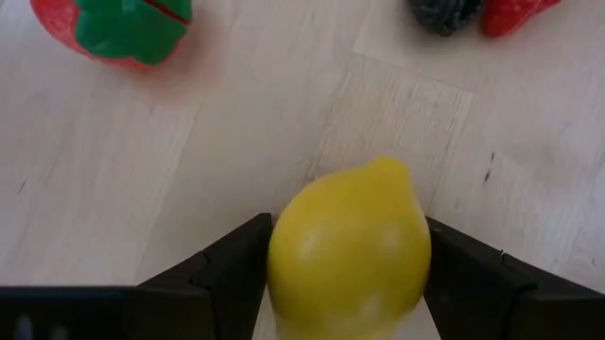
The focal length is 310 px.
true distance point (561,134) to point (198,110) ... 0.131 meters
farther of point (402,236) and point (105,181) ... point (105,181)
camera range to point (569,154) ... 0.107 meters
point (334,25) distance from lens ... 0.112 meters
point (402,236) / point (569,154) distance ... 0.082 meters
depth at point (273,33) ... 0.113 meters
